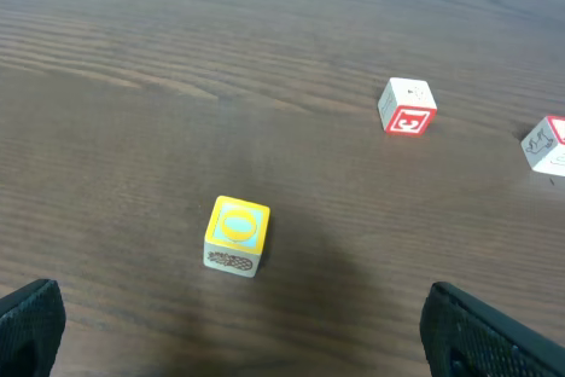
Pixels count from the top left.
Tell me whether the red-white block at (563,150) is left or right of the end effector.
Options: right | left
right
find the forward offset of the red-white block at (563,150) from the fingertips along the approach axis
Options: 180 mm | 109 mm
180 mm
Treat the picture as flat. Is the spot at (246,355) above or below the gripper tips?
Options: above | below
below
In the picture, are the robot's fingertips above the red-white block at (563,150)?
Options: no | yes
no
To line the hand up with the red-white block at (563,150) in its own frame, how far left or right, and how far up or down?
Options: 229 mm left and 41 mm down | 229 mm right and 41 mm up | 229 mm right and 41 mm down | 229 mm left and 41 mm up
229 mm right and 41 mm down
